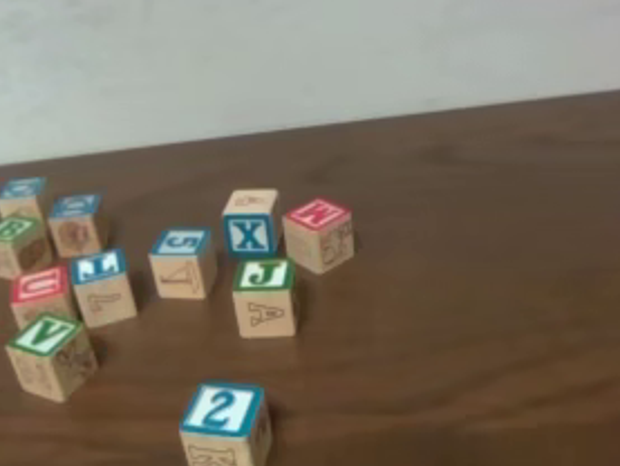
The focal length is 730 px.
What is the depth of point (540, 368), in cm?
33.7
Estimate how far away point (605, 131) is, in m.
0.53
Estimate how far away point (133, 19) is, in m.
0.57
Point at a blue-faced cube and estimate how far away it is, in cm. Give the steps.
Pixel: (99, 269)
Edge pixels: (95, 256), (112, 321)
Size in pixels = sqrt((112 - 95)**2 + (321 - 256)**2) = 67 px
Actual size ~ 3.8 cm
Distance from the camera = focal length * actual size / size in pixels = 730 * 3.8 / 67 = 41.4 cm
